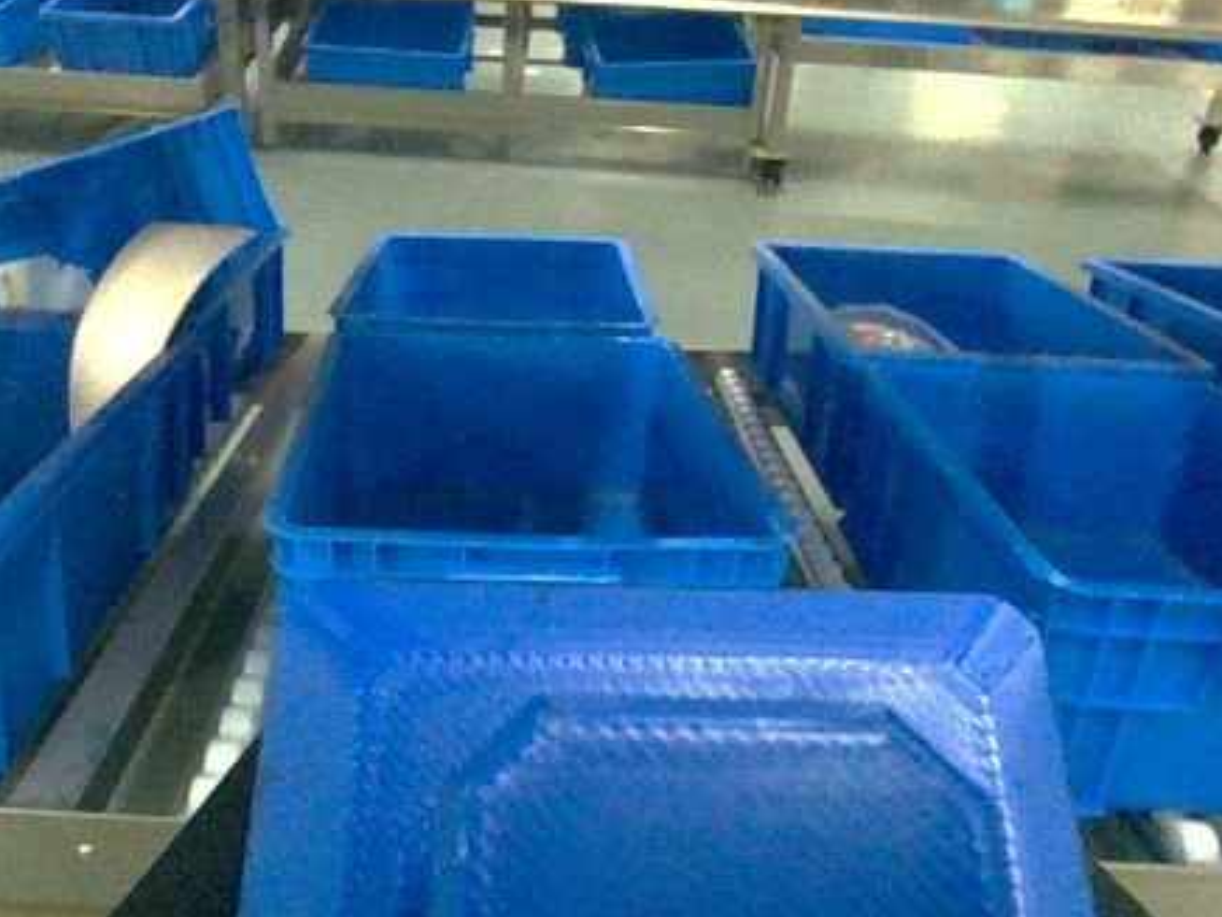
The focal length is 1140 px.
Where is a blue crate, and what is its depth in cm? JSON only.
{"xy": [589, 845], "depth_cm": 6.3}
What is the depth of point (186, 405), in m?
1.008
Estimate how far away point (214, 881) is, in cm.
7.0
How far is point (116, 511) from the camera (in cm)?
85.8
